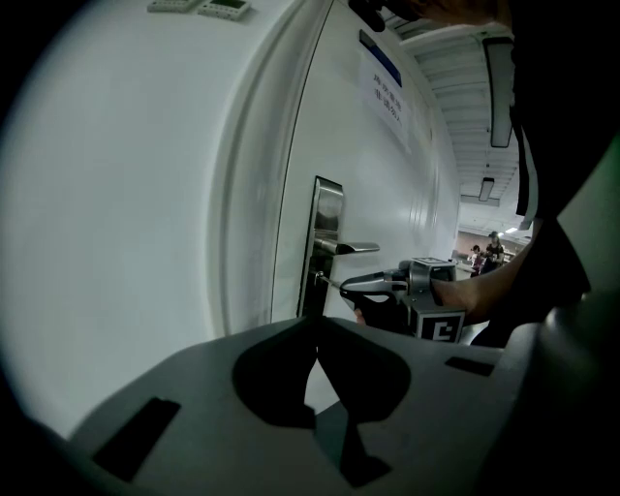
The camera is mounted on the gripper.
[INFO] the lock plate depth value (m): 0.279
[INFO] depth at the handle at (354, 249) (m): 0.260
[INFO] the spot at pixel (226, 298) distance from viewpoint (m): 0.189
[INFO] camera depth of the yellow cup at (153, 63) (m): Yellow cup not visible.
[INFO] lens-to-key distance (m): 0.312
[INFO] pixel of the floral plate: Not in the image.
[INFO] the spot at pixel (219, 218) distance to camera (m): 0.159
